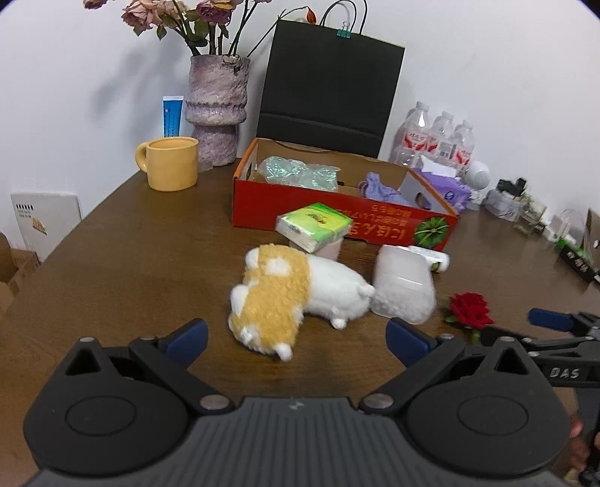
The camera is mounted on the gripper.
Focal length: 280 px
<question>Range to the yellow mug @ (170, 163), in cm? No need to be exact.</question>
<answer>41 cm</answer>
<question>Identify the one closer to the camera: the point @ (378, 191) or the yellow-and-white plush toy @ (284, 300).</question>
<answer>the yellow-and-white plush toy</answer>
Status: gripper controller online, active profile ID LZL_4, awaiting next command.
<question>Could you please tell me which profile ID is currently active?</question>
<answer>LZL_4</answer>
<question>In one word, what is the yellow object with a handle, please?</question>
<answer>Mug</answer>
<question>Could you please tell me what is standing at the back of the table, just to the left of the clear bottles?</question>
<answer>A black paper bag</answer>
<question>Could you estimate how much farther the black paper bag @ (330, 85) is from the camera than the red cardboard box @ (281, 198), in cm? No need to be exact.</question>
<answer>12 cm</answer>
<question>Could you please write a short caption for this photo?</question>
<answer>A robot gripper faces a round wooden table cluttered with everyday items.</answer>
